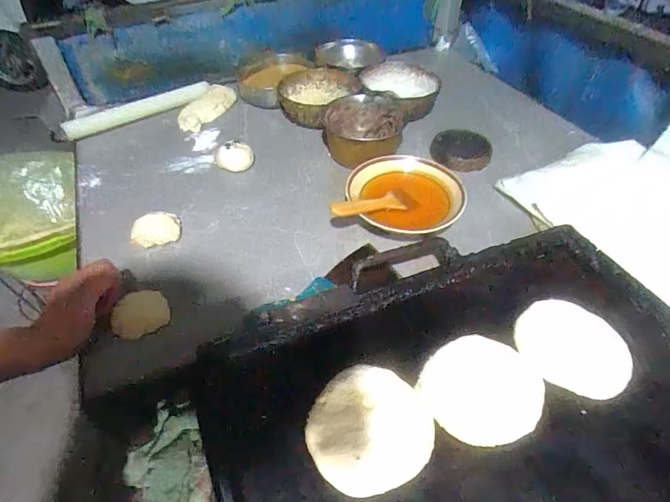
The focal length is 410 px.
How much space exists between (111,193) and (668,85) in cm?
97.4

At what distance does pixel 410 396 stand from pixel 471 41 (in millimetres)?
920

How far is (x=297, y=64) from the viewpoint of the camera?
839mm

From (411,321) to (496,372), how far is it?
0.108m

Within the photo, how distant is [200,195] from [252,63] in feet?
1.296

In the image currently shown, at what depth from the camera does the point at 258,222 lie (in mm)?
597

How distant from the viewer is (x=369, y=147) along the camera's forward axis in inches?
26.53

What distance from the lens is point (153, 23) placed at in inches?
30.63

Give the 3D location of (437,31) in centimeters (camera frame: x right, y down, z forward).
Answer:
(26.5, -56.8, 105.8)

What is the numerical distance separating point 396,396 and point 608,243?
1.733ft

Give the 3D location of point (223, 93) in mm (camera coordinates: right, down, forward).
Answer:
(-215, -304, 786)

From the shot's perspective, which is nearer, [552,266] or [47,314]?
[47,314]

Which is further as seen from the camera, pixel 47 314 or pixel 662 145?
pixel 662 145

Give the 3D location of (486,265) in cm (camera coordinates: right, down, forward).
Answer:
(18.9, 1.8, 50.8)

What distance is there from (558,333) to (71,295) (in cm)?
54.4

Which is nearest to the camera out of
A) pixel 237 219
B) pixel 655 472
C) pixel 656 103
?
pixel 655 472

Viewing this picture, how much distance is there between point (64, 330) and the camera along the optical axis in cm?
43.7

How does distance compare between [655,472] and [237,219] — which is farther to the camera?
[237,219]

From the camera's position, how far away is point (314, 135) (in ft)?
2.490

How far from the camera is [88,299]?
0.454m

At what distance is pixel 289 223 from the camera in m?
0.594

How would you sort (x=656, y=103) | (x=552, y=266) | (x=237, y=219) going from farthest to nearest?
(x=656, y=103) > (x=237, y=219) > (x=552, y=266)

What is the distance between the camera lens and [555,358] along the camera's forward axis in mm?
454
